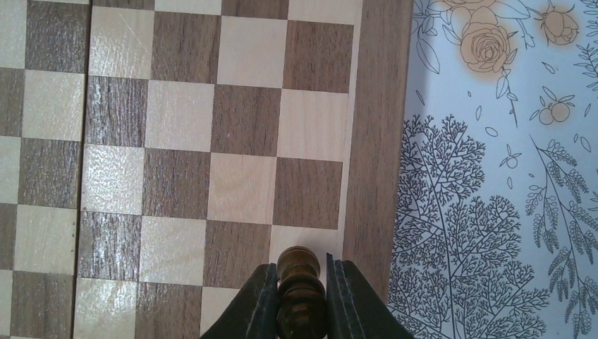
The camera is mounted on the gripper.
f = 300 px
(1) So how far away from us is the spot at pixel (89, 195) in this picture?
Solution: 14 cm
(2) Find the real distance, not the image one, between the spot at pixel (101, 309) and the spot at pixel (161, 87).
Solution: 11 cm
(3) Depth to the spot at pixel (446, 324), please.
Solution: 16 cm
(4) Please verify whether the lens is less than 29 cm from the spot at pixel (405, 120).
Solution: Yes
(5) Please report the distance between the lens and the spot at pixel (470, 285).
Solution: 16 cm
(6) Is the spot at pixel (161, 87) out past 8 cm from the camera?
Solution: Yes
